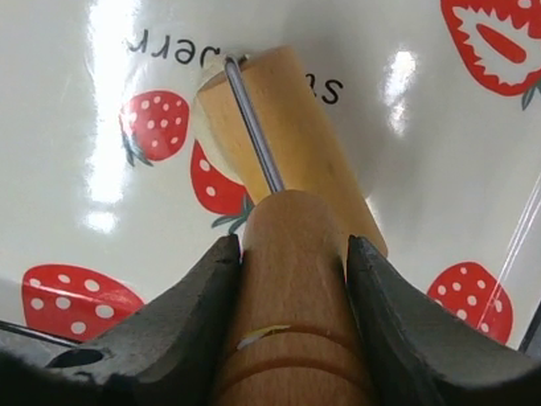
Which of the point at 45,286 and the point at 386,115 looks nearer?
the point at 386,115

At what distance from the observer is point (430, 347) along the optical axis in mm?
78

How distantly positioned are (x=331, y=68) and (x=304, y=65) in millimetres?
12

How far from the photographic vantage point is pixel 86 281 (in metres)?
0.30

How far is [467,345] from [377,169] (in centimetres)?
19.2

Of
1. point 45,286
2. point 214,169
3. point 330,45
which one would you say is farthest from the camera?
point 45,286

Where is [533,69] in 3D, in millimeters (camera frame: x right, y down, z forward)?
(115, -58, 240)

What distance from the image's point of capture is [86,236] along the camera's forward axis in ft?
0.97

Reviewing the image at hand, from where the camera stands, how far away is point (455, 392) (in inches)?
2.23

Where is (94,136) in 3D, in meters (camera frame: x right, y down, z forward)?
(-0.083, -0.031, 0.274)

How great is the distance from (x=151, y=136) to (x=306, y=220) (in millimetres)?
150

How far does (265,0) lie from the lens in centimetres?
24.2

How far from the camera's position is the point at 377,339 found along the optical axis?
97 mm

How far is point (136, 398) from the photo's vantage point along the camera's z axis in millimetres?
62

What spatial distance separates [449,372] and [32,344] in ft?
1.01

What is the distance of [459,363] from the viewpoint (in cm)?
7.0

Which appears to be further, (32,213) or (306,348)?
(32,213)

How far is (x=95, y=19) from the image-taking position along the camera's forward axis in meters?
0.25

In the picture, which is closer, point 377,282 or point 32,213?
point 377,282

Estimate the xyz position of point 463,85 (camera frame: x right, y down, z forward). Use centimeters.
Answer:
(8.5, -5.2, 24.6)

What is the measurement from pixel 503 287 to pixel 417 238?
0.05m

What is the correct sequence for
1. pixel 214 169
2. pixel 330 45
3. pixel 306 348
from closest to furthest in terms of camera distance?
1. pixel 306 348
2. pixel 330 45
3. pixel 214 169

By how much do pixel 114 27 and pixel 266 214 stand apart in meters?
0.15
